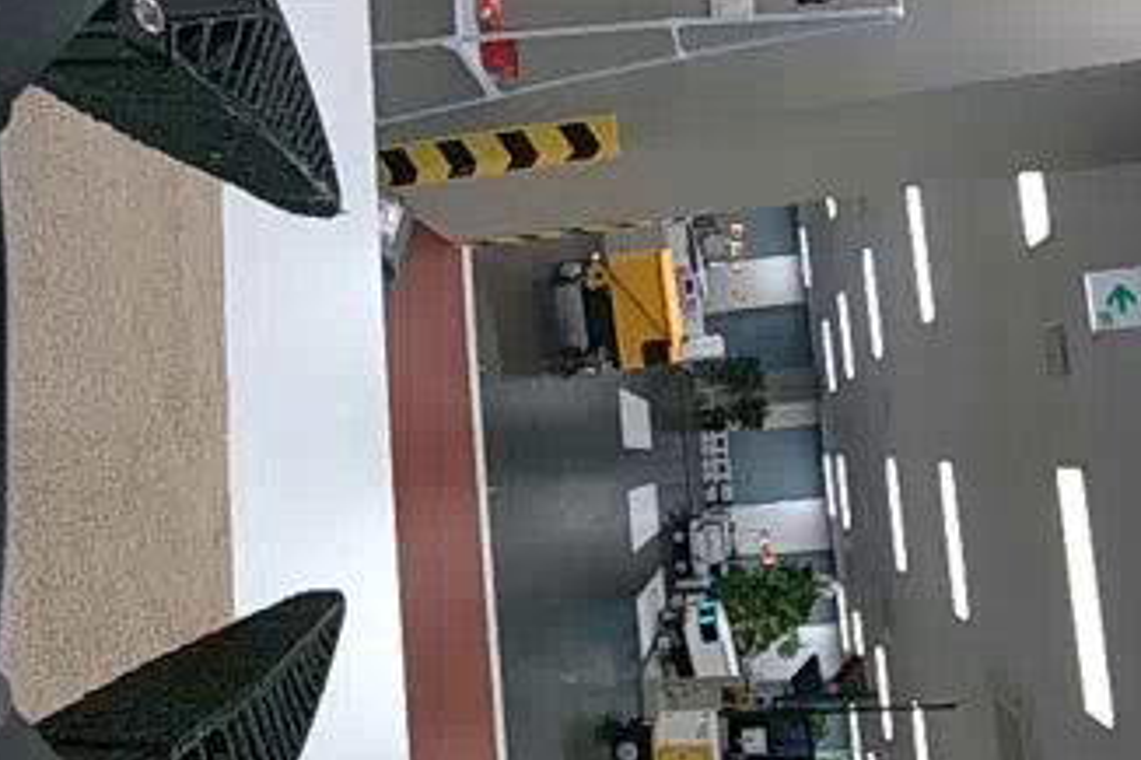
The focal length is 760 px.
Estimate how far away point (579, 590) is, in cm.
477.7
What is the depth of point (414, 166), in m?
2.314
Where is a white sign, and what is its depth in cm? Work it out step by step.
Pixel: (1118, 288)
Edge pixels: (1118, 272), (1124, 327)
Apparent size = sqrt((1124 - 1118)^2 + (327 - 272)^2) = 55 px
Physical size: about 21.1 cm
Depth = focal length * physical size / apparent size = 760 * 21.1 / 55 = 291.6 cm
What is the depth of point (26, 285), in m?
0.301
